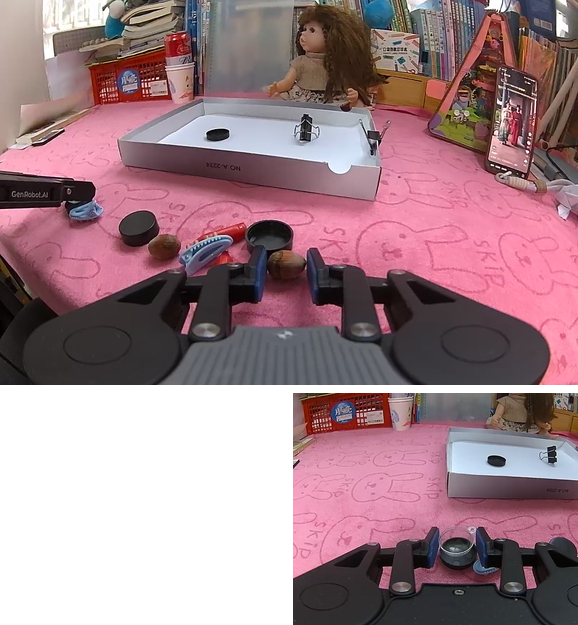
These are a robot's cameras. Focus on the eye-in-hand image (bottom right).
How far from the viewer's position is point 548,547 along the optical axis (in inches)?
3.42

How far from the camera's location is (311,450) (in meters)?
0.427

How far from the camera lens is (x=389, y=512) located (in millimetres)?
225

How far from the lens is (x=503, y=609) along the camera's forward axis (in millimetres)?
51

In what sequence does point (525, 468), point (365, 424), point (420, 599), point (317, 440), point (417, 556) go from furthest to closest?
point (365, 424) > point (317, 440) > point (525, 468) > point (417, 556) > point (420, 599)

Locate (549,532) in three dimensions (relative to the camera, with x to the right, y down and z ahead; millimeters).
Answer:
(126, 30, 187)

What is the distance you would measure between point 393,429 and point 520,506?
466 millimetres

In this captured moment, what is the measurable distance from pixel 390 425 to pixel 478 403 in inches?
11.60

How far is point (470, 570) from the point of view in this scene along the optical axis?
16.1 centimetres

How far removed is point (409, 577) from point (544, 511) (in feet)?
0.685

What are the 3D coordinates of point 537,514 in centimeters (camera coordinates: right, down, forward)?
(12.5, 0.9, 21.3)

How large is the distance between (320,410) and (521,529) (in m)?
0.736

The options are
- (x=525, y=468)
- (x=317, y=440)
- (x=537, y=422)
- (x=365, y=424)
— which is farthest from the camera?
(x=365, y=424)

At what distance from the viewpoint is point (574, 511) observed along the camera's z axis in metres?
0.212

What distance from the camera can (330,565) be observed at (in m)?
0.073

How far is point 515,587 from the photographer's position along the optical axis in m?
0.060

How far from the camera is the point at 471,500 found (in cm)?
24.0

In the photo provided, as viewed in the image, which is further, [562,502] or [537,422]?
[537,422]

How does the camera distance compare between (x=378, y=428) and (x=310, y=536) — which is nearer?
(x=310, y=536)

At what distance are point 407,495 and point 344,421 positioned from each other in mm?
511

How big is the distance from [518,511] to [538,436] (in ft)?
0.936

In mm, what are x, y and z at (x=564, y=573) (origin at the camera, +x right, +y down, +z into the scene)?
(50, 27, 60)
